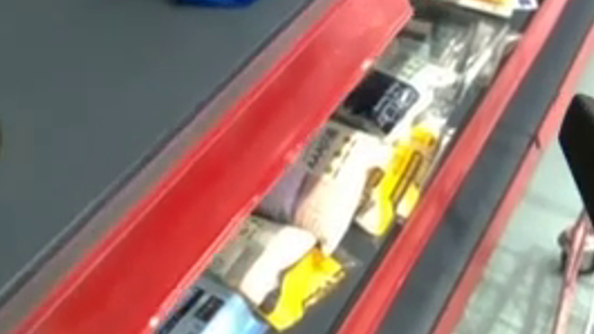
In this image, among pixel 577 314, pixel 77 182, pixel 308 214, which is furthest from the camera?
pixel 577 314

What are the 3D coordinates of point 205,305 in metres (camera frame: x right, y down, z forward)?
(-0.084, 0.125, 0.660)

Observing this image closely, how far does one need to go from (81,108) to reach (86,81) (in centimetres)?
1.6

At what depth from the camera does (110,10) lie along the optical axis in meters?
0.319

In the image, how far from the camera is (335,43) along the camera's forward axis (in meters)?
0.337

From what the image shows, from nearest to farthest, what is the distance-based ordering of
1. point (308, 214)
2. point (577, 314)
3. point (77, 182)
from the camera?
point (77, 182), point (308, 214), point (577, 314)

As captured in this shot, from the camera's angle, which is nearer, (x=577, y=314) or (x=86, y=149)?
(x=86, y=149)

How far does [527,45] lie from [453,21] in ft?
0.444

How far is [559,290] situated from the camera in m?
1.349

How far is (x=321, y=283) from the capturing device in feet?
2.398

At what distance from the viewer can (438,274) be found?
3.921ft

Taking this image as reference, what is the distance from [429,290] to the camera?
3.854 feet

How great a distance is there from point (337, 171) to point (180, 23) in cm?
44.8

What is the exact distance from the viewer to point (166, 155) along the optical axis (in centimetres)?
25.5

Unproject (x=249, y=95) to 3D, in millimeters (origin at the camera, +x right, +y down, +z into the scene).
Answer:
(-19, -28, 288)

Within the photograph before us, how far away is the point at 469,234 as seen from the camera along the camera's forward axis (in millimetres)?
1252

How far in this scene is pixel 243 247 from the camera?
2.321ft

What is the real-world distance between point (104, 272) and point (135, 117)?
0.062 metres

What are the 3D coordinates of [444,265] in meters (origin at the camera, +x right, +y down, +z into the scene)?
(0.233, 0.158, 1.206)

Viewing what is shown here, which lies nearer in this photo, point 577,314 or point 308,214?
point 308,214

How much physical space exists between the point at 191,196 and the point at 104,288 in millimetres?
49

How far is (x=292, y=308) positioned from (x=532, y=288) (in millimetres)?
765
